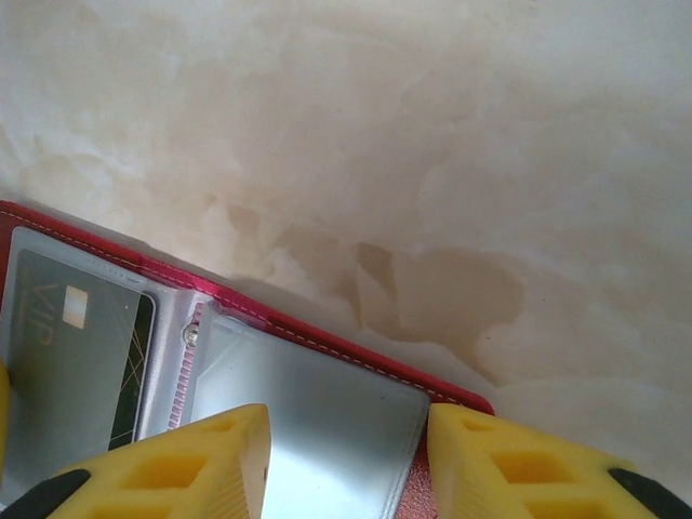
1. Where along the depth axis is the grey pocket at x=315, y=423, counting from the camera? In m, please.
0.105
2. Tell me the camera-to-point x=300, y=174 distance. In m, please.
0.105
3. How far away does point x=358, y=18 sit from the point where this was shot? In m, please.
0.097
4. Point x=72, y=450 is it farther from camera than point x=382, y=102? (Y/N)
Y.
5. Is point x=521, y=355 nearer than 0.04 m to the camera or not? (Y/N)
N.
